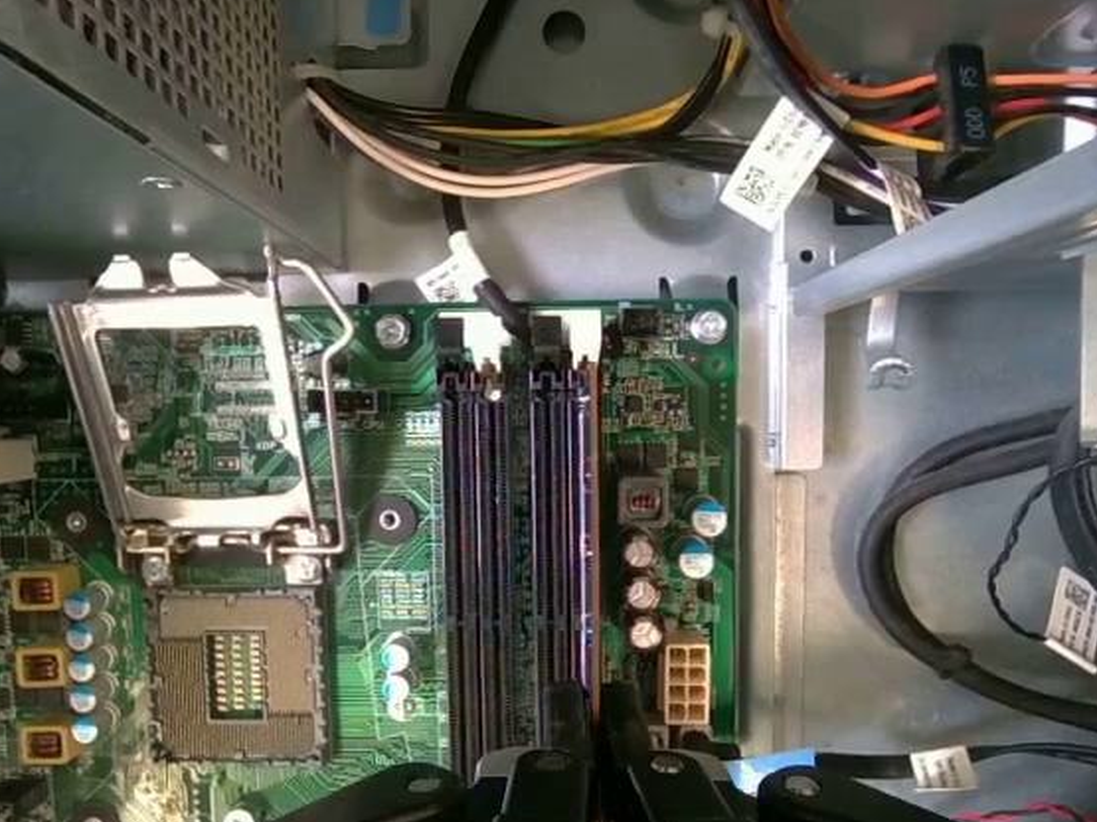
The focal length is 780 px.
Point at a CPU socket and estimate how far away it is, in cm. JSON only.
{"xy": [232, 664], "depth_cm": 18.5}
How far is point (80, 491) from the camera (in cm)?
18.4
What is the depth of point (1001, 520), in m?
0.194
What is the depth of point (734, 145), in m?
0.172
